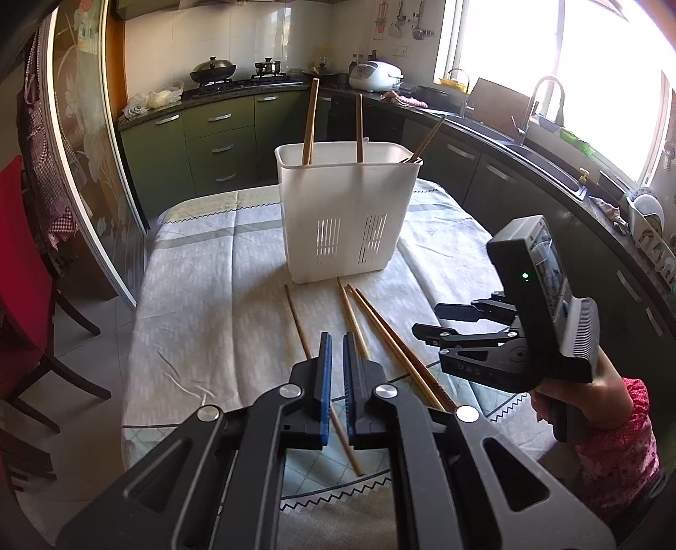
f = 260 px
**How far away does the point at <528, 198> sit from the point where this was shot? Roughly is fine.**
26 inches, roughly.

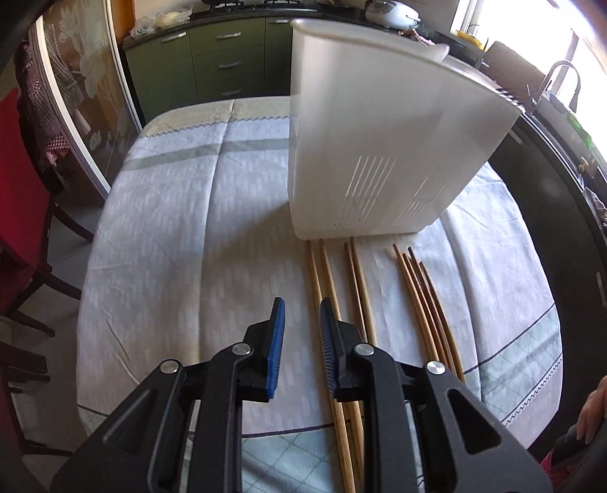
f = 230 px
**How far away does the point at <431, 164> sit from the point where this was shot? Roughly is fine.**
5 inches, roughly.

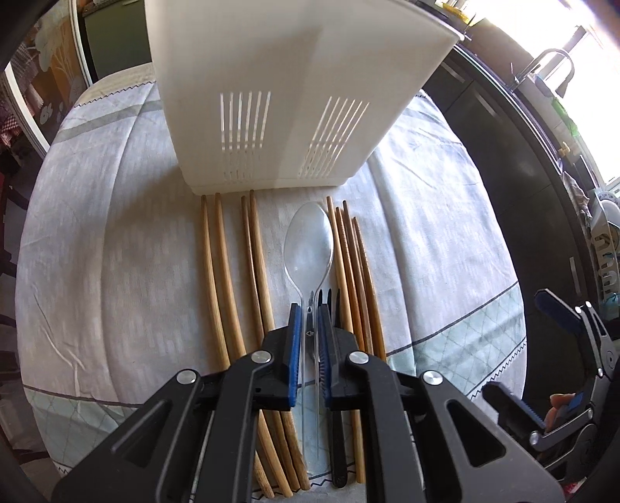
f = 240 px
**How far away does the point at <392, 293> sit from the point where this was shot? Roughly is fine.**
7 inches, roughly.

